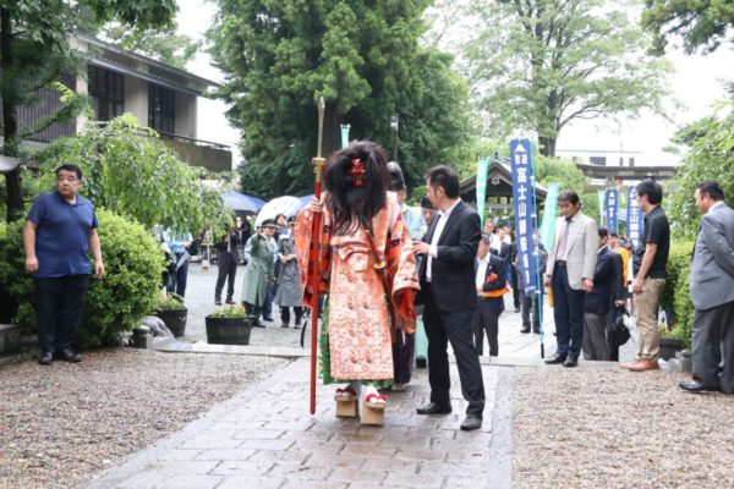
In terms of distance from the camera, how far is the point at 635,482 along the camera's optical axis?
4.46 metres

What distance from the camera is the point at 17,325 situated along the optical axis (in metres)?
8.17

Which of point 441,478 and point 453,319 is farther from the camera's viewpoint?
point 453,319

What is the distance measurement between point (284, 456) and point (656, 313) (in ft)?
15.6

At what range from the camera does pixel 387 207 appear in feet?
18.7

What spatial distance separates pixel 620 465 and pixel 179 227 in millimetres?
8436

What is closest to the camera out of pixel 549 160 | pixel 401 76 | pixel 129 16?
pixel 129 16

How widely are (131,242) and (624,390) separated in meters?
5.07

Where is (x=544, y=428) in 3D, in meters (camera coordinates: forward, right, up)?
(5.68, 1.22, -1.27)

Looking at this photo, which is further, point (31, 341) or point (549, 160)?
point (549, 160)

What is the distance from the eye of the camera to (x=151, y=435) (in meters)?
5.42

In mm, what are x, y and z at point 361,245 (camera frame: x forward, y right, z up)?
(5621, -37, -4)

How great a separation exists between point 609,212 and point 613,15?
24953 millimetres

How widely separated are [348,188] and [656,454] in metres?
2.61

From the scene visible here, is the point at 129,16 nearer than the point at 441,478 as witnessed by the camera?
No

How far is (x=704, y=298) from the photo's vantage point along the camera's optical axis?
6977 millimetres

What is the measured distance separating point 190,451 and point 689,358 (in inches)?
204

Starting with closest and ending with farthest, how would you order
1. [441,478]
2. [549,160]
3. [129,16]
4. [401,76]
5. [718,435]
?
[441,478] → [718,435] → [129,16] → [401,76] → [549,160]

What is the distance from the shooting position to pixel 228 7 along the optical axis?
3475cm

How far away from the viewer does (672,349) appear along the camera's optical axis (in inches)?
369

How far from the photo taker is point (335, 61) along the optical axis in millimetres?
28844

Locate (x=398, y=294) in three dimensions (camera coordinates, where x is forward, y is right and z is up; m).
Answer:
(5.68, 0.21, -0.34)

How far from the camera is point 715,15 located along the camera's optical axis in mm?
16547
